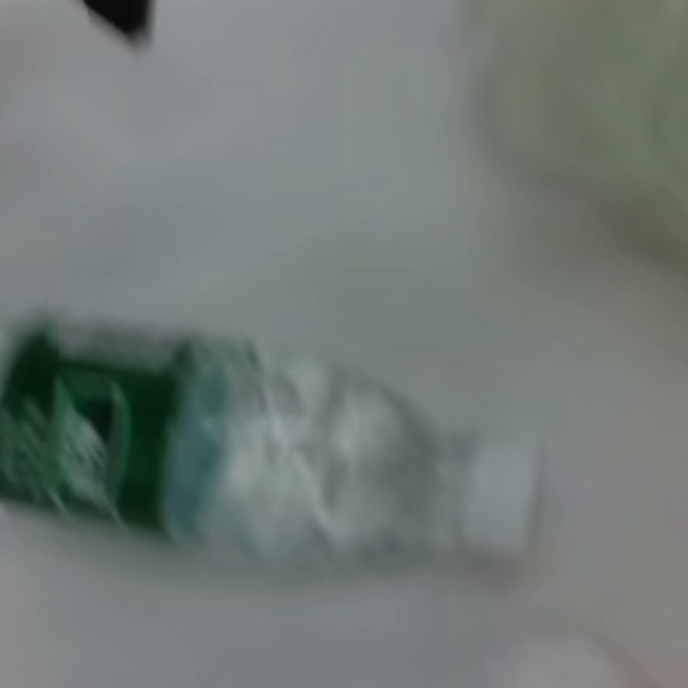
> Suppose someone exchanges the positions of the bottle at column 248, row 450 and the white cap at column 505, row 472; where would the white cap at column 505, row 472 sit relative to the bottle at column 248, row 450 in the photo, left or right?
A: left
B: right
A
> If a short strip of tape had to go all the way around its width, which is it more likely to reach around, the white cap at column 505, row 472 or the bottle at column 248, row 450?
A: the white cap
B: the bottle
A
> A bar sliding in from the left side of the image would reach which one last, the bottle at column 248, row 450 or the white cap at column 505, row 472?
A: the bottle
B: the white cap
B
